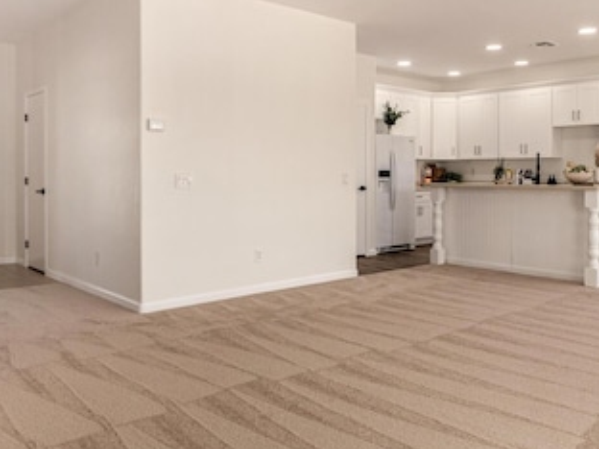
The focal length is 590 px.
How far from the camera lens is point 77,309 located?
5132 mm

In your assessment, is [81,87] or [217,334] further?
[81,87]

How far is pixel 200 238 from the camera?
208 inches

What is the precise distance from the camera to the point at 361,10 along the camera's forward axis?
18.8ft

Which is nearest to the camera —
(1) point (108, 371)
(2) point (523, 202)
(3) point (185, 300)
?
(1) point (108, 371)

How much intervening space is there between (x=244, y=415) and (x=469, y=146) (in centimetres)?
749

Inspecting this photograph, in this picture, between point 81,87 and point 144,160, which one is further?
point 81,87

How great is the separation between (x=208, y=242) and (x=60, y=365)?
1.91 meters

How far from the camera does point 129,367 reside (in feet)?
11.8

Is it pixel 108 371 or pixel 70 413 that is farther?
pixel 108 371

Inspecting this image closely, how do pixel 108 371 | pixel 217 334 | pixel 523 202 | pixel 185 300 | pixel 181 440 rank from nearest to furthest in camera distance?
pixel 181 440 < pixel 108 371 < pixel 217 334 < pixel 185 300 < pixel 523 202

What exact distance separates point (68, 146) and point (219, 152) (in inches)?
74.4

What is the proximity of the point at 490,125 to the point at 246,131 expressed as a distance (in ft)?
16.4

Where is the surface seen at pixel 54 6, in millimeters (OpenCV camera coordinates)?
(-2420, -2185, 5911)

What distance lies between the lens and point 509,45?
23.3 feet

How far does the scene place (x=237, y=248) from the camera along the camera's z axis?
5538 millimetres

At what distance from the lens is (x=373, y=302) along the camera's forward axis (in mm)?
5220

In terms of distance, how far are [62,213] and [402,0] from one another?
4.11m

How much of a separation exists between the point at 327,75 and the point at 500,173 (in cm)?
363

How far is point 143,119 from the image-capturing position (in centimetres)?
486

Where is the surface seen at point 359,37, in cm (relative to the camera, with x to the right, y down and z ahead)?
(73, -226, 686)

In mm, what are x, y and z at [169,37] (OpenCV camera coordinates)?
(-1084, -1592, 4958)

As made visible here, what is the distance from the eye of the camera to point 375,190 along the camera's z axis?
8.22 meters
